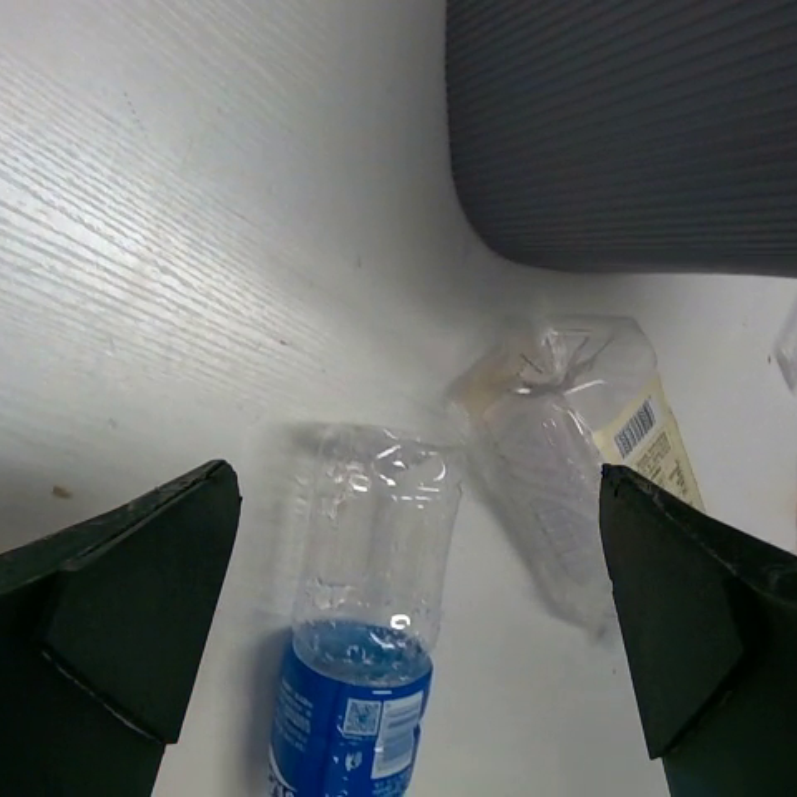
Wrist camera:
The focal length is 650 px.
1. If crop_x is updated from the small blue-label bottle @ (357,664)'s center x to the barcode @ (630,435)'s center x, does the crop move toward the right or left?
Right.
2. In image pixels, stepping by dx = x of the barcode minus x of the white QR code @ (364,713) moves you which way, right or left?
Right.
